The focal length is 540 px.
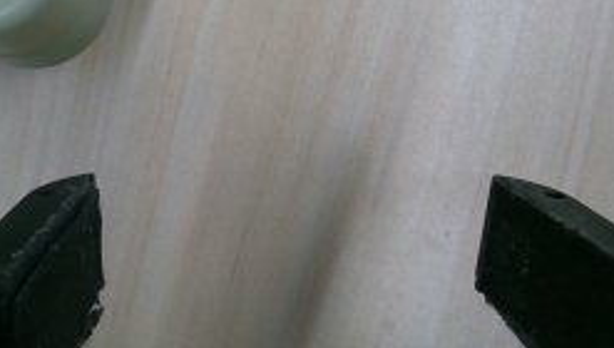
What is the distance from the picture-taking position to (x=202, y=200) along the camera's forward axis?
142 mm

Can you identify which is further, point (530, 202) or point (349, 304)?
point (349, 304)

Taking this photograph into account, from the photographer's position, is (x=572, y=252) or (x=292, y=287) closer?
(x=572, y=252)

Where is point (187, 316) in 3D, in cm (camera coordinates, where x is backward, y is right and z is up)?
(-14.3, -3.2, -3.9)

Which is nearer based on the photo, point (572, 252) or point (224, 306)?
point (572, 252)

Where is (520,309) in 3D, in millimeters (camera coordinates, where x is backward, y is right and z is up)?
(-91, 34, -22)

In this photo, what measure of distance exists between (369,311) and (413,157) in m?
0.04

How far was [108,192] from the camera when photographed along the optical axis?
0.458 ft

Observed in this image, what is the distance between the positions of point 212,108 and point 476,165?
0.07 m

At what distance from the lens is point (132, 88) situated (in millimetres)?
139

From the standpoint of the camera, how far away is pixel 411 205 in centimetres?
14.9

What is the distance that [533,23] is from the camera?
0.491ft

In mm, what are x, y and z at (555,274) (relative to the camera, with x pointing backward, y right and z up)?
(-84, 36, -15)

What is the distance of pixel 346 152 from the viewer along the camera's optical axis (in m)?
0.15

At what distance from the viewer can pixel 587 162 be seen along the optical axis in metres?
0.15

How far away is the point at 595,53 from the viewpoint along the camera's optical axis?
0.15 m

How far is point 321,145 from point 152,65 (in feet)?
0.16

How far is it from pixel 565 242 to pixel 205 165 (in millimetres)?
89

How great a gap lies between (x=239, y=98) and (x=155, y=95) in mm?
22

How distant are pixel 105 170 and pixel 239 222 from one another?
0.04 meters

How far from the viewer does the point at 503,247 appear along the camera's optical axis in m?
0.10
